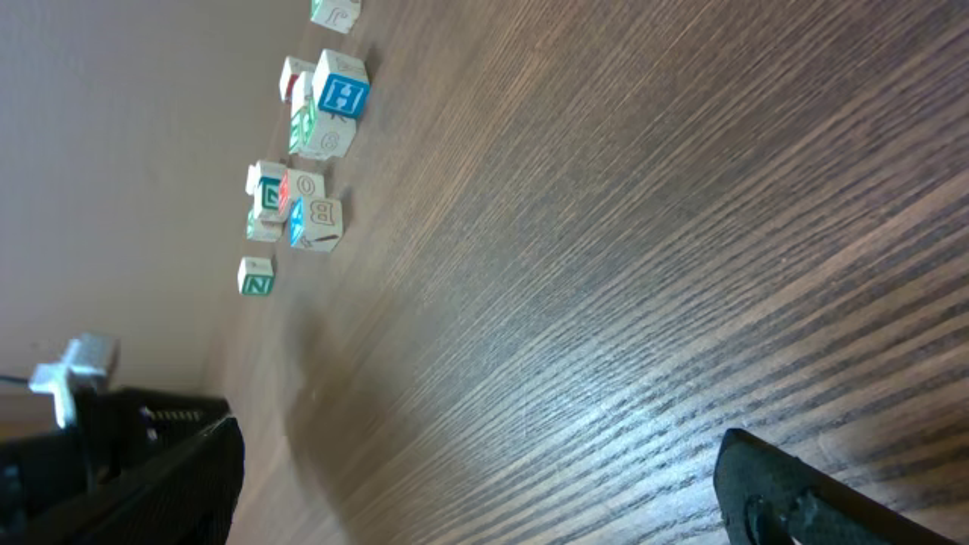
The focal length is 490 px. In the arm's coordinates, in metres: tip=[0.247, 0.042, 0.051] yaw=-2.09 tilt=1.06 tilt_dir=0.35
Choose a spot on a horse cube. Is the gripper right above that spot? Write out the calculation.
Horse cube: at (314, 220)
Where the gripper would land: (672, 424)
Gap right in the picture ≈ -0.260 m
Gap up in the picture ≈ 0.112 m
Picture right, in the arm's axes = (cos(yaw), sin(yaw)) = (cos(-2.09), sin(-2.09)) = (-0.496, -0.868)
Picture up, in the arm's axes = (-sin(yaw), cos(yaw)) = (0.868, -0.496)
Move = gap right * picture right + gap up * picture up = -0.260 * (-0.496, -0.868) + 0.112 * (0.868, -0.496) = (0.226, 0.170) m
New position = tip + move = (0.247, 0.042) + (0.226, 0.170) = (0.473, 0.212) m
Length of the move = sqrt(0.226^2 + 0.170^2) = 0.283 m
Lined up (within 0.02 m)? 0.283 >= 0.02, so no
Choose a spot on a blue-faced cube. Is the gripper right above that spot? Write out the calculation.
Blue-faced cube: at (341, 82)
Where the gripper would land: (672, 424)
Gap right in the picture ≈ -0.223 m
Gap up in the picture ≈ 0.201 m
Picture right, in the arm's axes = (cos(yaw), sin(yaw)) = (cos(-2.09), sin(-2.09)) = (-0.496, -0.868)
Picture up, in the arm's axes = (-sin(yaw), cos(yaw)) = (0.868, -0.496)
Move = gap right * picture right + gap up * picture up = -0.223 * (-0.496, -0.868) + 0.201 * (0.868, -0.496) = (0.285, 0.094) m
New position = tip + move = (0.247, 0.042) + (0.285, 0.094) = (0.532, 0.136) m
Length of the move = sqrt(0.285^2 + 0.094^2) = 0.300 m
Lined up (within 0.02 m)? 0.300 >= 0.02, so no
